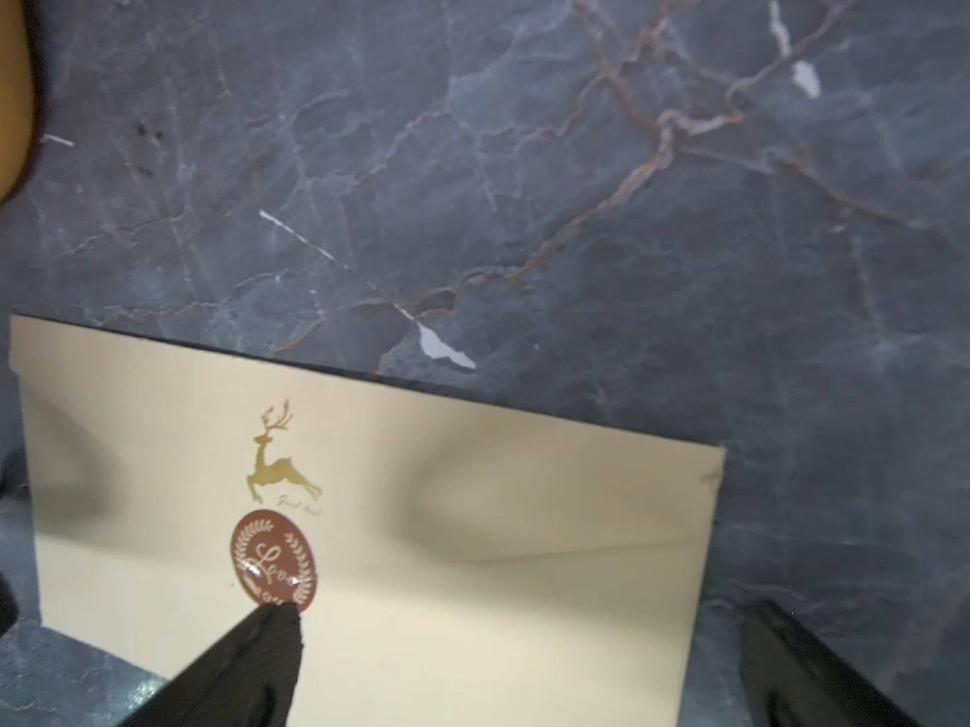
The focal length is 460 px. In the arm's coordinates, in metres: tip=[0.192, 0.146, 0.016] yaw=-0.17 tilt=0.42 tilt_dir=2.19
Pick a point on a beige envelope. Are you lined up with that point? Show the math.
Beige envelope: at (483, 546)
Spot straight below the gripper: (542, 579)
Gap right in the picture ≈ -0.015 m
Gap up in the picture ≈ 0.006 m
Picture right, in the arm's axes = (cos(yaw), sin(yaw)) = (cos(-0.17), sin(-0.17)) = (0.986, -0.169)
Picture up, in the arm's axes = (-sin(yaw), cos(yaw)) = (0.169, 0.986)
Move = gap right * picture right + gap up * picture up = -0.015 * (0.986, -0.169) + 0.006 * (0.169, 0.986) = (-0.014, 0.008) m
Target = tip + move = (0.192, 0.146) + (-0.014, 0.008) = (0.178, 0.154) m
Length of the move = sqrt((-0.014)^2 + 0.008^2) = 0.016 m
Lined up (within 0.02 m)? 0.016 < 0.02, so yes
